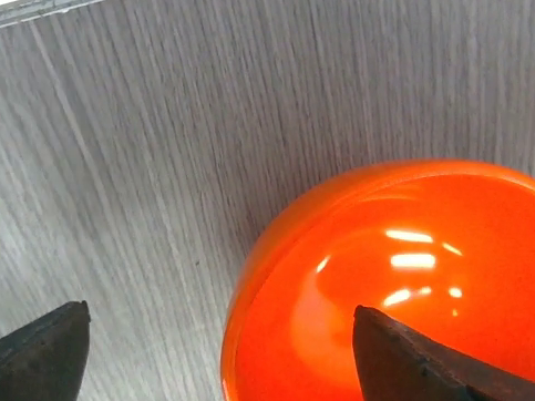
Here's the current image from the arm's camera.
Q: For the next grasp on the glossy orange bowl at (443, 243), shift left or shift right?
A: Right.
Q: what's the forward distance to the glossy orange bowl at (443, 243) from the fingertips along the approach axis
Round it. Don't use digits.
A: Two centimetres.
